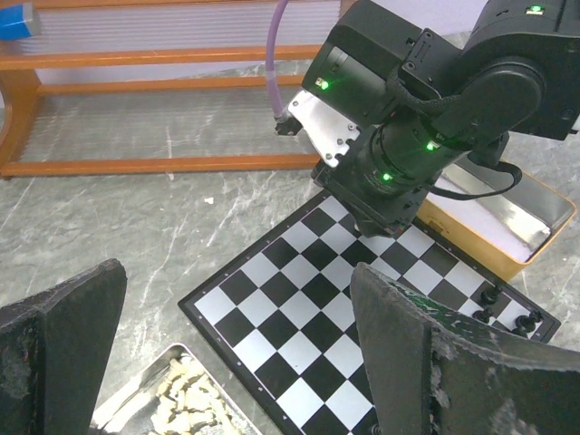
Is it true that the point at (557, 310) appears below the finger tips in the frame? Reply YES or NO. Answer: YES
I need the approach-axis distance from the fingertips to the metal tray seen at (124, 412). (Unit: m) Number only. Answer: 0.011
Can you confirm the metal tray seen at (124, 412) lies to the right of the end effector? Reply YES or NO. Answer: NO
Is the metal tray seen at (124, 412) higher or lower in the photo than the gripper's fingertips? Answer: lower
